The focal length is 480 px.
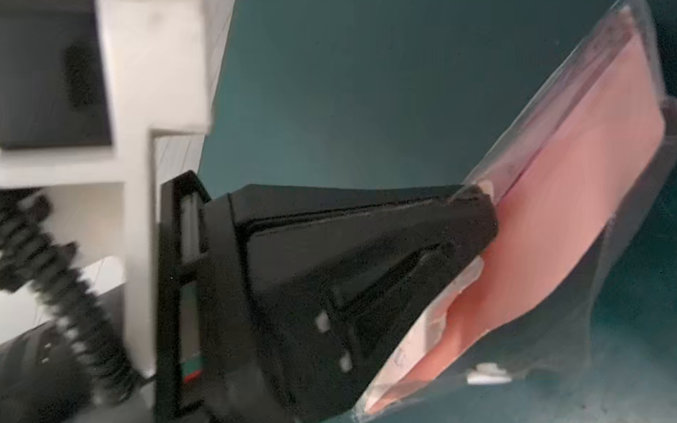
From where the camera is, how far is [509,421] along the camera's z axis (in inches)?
8.27

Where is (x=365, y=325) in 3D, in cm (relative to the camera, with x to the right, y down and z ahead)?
(0.7, 3.1, 14.5)

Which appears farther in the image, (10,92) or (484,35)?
(484,35)

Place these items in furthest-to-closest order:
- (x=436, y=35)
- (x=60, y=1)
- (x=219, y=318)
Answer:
(x=436, y=35) → (x=219, y=318) → (x=60, y=1)

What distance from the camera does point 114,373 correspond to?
11.3 centimetres

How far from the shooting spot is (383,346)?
5.89 inches

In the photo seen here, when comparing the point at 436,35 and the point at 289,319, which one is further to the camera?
the point at 436,35

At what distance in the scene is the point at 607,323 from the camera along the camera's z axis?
18.2 cm

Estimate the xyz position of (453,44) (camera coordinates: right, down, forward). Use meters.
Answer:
(0.054, -0.077, 0.245)

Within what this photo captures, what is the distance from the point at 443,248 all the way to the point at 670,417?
0.09 meters

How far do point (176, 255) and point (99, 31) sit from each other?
7.3 cm

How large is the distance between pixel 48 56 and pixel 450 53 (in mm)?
204

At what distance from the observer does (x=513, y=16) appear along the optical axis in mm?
219

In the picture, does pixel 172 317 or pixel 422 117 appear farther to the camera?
pixel 422 117

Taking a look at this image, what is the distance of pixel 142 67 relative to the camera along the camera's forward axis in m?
0.08

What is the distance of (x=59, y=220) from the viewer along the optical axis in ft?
0.32

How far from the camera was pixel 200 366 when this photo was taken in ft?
0.37

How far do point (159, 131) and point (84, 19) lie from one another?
2.2cm

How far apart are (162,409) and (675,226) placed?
16.1 cm

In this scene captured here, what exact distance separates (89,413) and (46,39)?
3.80 inches

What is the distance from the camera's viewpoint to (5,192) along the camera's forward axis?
89 millimetres

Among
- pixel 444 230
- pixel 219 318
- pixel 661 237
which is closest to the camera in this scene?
pixel 219 318

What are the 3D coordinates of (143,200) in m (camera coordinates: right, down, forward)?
(-0.041, -0.002, 0.096)
